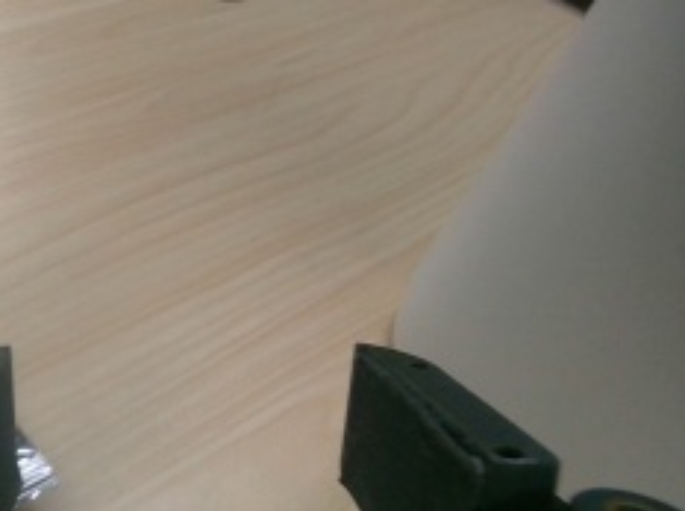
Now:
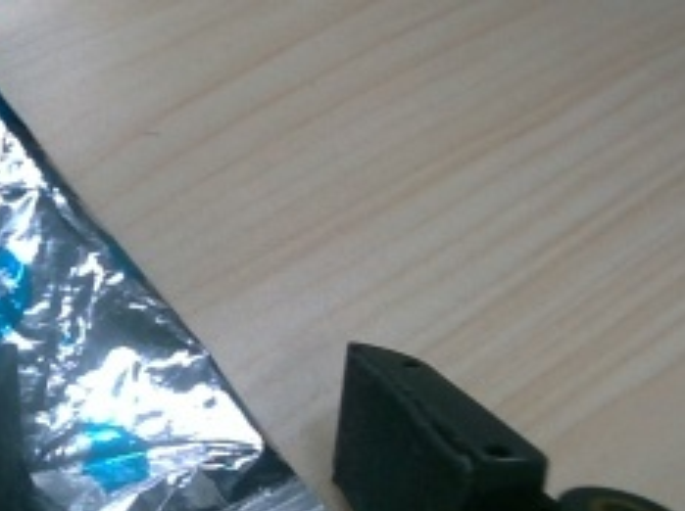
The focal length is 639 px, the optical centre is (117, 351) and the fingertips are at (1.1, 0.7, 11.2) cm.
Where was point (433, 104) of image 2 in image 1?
[162, 267]
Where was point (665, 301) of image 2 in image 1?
[274, 386]
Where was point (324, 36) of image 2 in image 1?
[100, 222]
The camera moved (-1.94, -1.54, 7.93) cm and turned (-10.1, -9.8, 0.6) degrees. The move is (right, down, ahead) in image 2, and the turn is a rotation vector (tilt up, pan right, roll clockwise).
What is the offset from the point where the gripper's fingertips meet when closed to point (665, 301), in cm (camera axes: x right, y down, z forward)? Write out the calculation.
Same point in image 1: (274, 386)
Lens distortion: small
With the camera's turn undone = (274, 386) rotated by (10.1, 9.8, -0.6) degrees = (398, 269)
Parallax in x = 398 - 665 = -267 px
Pixels from centre = 398 - 117 = 281 px
Depth = (focal length * move right - pixels from centre * move ahead) / parallax = (639 * (-1.94) - 281 * 7.93) / (-267) = (-1239.66 - 2228.33) / (-267) = -3467.99 / (-267) = 13.0 cm
Right of the camera ≈ 11.3 cm
Down from the camera ≈ -1.0 cm
From the fingertips = (right, down, depth) - fingertips = (11.3, -1.0, 13.0) - (1.1, 0.7, 11.2) = (10.2, -1.7, 1.8) cm
Between the fingers? no
